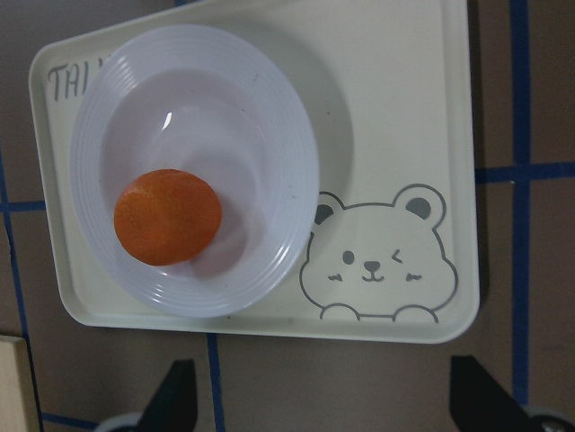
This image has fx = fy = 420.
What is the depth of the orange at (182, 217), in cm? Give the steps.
Physical size ≈ 7.8 cm
Edge pixels: (114, 217), (221, 217)
Size in the image = 221 - 114 = 107 px
Distance = focal length · physical size / size in the image = 420 · 7.8 / 107 = 30.6 cm
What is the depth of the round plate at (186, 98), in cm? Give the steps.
Physical size ≈ 22.2 cm
Edge pixels: (194, 25), (194, 316)
Size in the image = 316 - 25 = 291 px
Distance = focal length · physical size / size in the image = 420 · 22.2 / 291 = 32.0 cm
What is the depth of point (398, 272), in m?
0.302
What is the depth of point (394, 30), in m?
0.285
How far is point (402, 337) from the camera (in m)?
0.301
